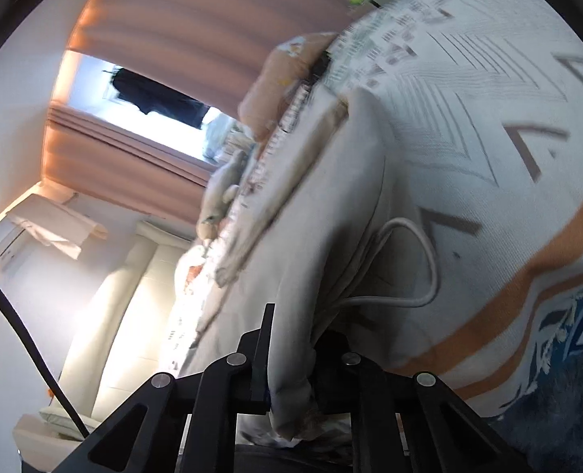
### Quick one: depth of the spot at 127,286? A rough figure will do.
Depth: 61 inches.

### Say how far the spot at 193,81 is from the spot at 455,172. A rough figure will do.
The distance is about 61 inches.

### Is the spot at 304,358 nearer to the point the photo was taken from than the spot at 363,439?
no

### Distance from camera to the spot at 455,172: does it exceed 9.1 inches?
no

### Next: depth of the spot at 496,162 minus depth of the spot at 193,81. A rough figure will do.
-44 inches.

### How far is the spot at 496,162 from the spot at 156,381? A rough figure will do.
Roughly 8 inches.

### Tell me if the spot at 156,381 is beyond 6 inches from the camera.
no

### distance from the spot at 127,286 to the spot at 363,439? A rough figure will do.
77 inches or so.

